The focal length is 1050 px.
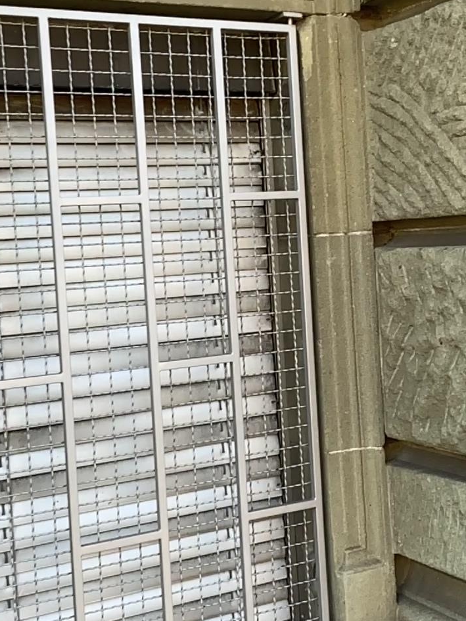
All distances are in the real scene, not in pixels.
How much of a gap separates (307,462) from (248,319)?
386 mm

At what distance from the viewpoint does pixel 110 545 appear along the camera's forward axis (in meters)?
2.37

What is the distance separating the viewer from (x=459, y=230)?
225 cm

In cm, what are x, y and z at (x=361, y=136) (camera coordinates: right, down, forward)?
(29, -40, 237)

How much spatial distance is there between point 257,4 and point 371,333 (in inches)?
30.8

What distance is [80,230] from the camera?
7.57ft

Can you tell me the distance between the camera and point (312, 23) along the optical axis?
92.0 inches

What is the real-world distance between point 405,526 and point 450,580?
0.50 ft

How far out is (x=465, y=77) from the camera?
2.09m

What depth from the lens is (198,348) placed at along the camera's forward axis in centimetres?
243

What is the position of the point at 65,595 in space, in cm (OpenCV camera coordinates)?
(-36, 61, 230)

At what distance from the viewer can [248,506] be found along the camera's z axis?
8.10ft

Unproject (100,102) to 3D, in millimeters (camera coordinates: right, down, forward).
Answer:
(-291, -457, 2295)

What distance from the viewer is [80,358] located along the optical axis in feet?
7.61

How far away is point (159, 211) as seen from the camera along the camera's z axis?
7.77 feet
